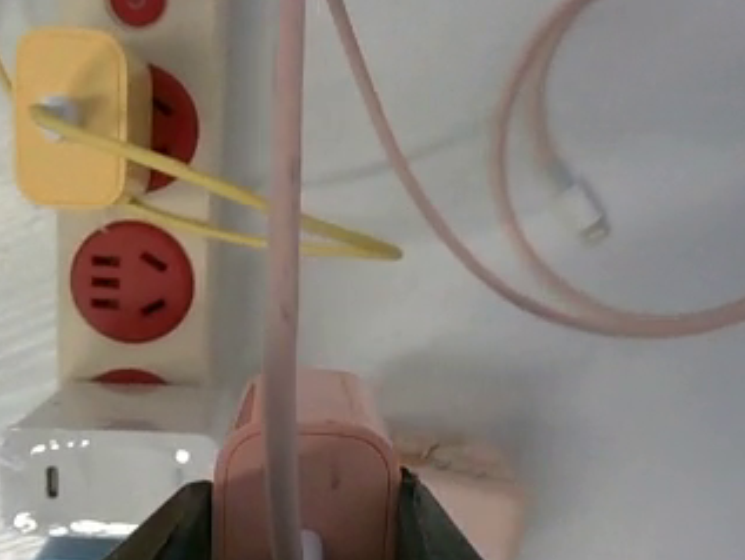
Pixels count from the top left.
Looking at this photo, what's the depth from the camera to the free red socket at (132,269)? 27.6cm
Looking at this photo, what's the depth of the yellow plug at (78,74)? 22.1cm
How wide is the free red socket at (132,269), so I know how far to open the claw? 3.7cm
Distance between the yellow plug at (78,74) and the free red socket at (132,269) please 6.8cm
